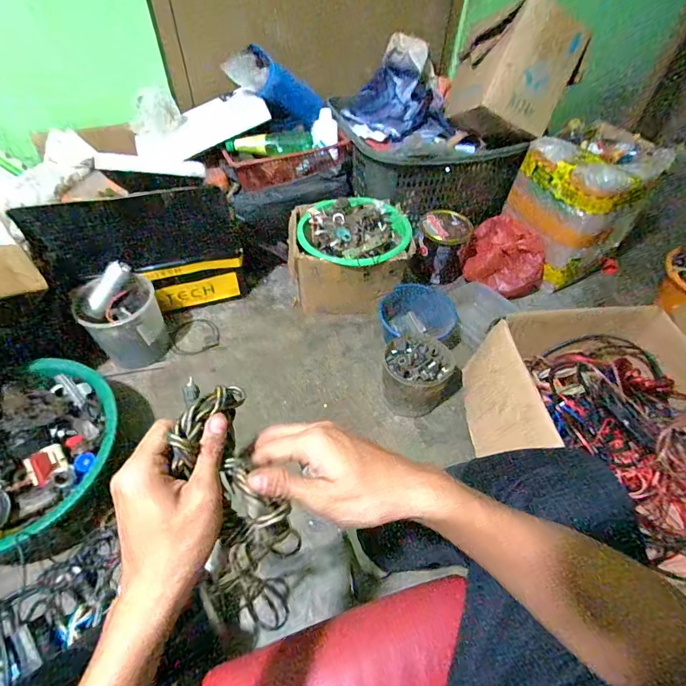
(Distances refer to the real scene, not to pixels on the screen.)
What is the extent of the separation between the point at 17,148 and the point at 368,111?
95.7 cm

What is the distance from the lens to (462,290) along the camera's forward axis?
3.748 feet

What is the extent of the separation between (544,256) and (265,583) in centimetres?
100.7

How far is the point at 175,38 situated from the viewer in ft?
3.324

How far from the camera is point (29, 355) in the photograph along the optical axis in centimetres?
82.4

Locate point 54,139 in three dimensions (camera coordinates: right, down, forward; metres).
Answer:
(-0.686, -0.483, 0.962)

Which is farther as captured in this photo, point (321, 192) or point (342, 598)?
point (321, 192)

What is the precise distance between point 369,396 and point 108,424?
534mm

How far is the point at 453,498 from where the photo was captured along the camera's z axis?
0.298 m

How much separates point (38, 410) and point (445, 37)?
146.2cm

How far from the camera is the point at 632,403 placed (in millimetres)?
807

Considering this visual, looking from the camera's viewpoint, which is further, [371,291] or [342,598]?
[371,291]

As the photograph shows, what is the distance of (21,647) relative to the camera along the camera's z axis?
546 mm

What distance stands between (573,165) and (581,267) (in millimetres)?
276

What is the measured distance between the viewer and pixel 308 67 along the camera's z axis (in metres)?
1.218

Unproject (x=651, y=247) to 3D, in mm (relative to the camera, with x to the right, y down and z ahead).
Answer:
(884, -274, 1159)

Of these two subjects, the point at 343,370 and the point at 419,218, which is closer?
the point at 343,370

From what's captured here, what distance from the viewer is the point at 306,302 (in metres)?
1.079

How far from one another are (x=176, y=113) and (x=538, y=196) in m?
0.967

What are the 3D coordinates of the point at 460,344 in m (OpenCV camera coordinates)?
(0.299, 0.004, 1.034)

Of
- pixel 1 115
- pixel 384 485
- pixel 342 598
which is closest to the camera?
pixel 384 485

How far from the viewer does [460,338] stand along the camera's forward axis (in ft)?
3.388

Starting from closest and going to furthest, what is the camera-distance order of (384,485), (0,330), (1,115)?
(384,485), (0,330), (1,115)
